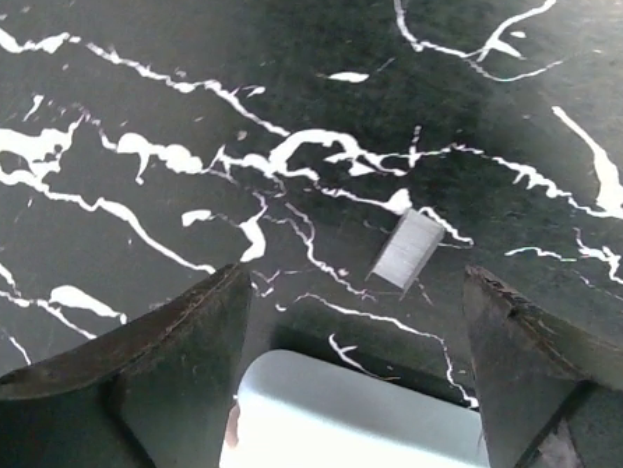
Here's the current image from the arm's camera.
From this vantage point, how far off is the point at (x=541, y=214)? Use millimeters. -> 150 millimeters
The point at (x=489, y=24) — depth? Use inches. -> 5.3 inches
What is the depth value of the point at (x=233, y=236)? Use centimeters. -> 18.2 centimeters
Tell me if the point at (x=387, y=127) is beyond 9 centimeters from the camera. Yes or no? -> yes
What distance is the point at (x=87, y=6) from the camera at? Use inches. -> 6.4 inches
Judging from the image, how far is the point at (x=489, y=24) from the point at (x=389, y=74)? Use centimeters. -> 2.9 centimeters
